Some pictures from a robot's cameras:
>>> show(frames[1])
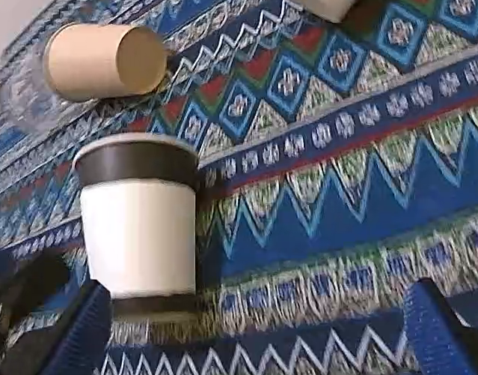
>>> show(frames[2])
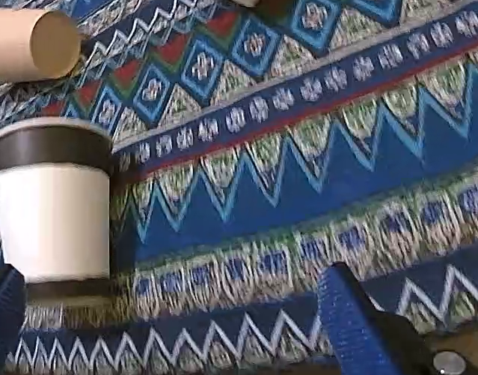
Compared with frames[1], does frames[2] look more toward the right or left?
right

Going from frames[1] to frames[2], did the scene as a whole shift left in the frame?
yes

